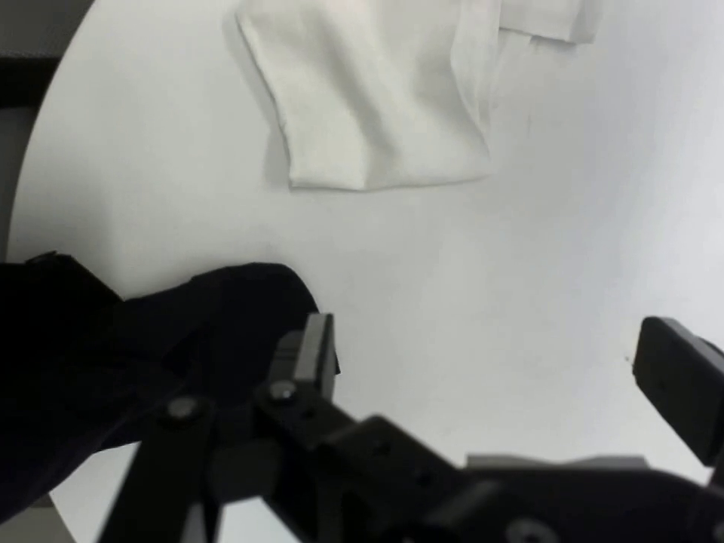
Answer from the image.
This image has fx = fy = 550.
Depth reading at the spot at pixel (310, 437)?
0.101 m
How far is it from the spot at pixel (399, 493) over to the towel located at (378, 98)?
0.330 m
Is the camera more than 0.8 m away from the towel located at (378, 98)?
no
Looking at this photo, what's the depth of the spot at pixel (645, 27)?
0.350 m
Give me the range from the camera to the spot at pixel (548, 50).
0.357 m
